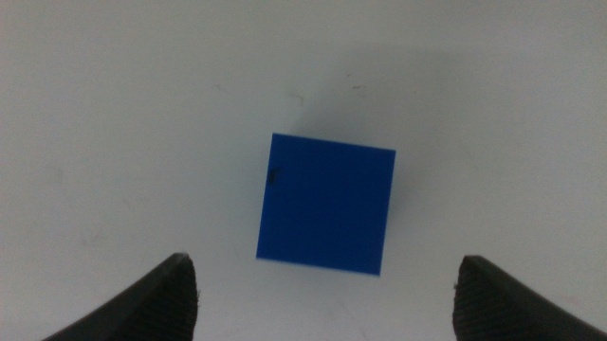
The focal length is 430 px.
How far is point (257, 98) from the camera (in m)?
0.23
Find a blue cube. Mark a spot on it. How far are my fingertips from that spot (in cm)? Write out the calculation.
Where the fingertips would meet: pixel (323, 288), depth: about 11.9 cm
Blue cube: pixel (329, 176), depth: about 17.2 cm
Ahead = object depth - fingertip depth = 17.2 - 11.9 = 5.3 cm
Right of the fingertips: about 0.6 cm
Down from the fingertips: about -3.0 cm
Total distance = sqrt(ahead^2 + right^2 + down^2) = sqrt(5.3^2 + 0.6^2 + (-3.0)^2) = 6.1 cm
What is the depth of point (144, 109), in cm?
22.7
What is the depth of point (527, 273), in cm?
21.8
